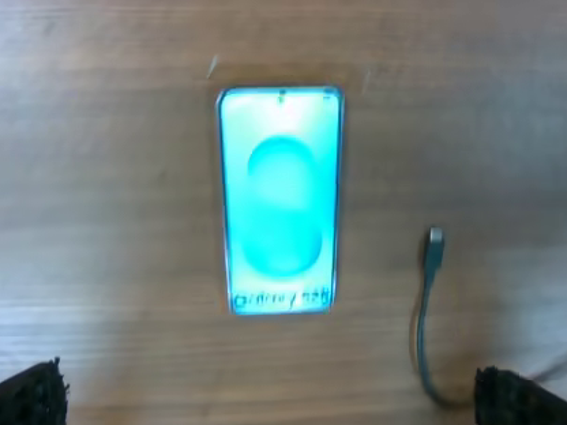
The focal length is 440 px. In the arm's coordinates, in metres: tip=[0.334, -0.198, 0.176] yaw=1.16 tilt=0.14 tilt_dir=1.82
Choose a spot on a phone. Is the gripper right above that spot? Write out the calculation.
Phone: pixel (281, 121)
Spot straight below the gripper: (246, 180)
Offset right in the picture ~ 0.020 m
Offset up in the picture ~ 0.035 m
Picture right, in the arm's axes = (cos(yaw), sin(yaw)) = (cos(1.16), sin(1.16)) = (0.399, 0.917)
Picture up, in the arm's axes = (-sin(yaw), cos(yaw)) = (-0.917, 0.399)
Move = offset right * picture right + offset up * picture up = 0.020 * (0.399, 0.917) + 0.035 * (-0.917, 0.399) = (-0.024, 0.032) m
Target = tip + move = (0.334, -0.198) + (-0.024, 0.032) = (0.310, -0.166) m
Length of the move = sqrt((-0.024)**2 + 0.032**2) = 0.040 m
Lined up (within 0.02 m)? 0.040 >= 0.02, so no
